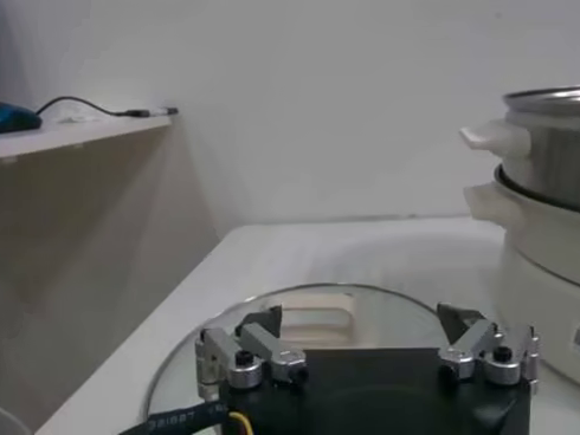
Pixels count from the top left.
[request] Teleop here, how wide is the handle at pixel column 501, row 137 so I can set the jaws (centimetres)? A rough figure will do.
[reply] 5
